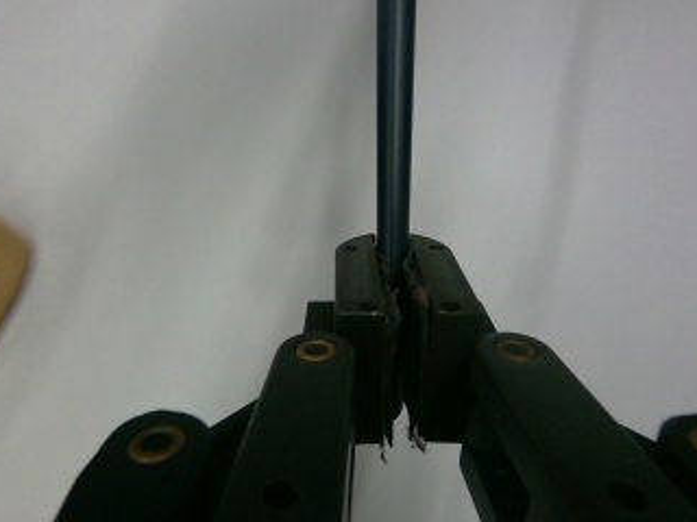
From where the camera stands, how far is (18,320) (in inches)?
8.22

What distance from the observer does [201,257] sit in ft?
0.650

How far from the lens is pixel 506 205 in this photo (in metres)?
0.175

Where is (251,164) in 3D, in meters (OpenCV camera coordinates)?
(-0.043, -0.043, 0.209)

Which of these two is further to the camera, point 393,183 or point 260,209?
point 260,209

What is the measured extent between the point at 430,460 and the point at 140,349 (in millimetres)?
120

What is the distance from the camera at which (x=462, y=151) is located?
0.615 feet

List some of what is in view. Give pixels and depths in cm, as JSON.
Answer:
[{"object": "pen", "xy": [395, 120], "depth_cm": 8.2}]

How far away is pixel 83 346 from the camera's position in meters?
0.196

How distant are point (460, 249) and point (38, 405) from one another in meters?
0.181

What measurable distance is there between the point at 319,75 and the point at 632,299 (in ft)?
0.521

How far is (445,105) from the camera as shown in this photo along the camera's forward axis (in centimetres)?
19.7

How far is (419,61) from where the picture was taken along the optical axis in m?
0.208

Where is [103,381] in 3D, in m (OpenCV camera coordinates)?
(-0.098, 0.049, 0.188)

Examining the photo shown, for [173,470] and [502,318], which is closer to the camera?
[173,470]

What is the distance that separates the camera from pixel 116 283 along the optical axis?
204 mm

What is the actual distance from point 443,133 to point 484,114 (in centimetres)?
1.8

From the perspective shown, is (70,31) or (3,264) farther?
(70,31)
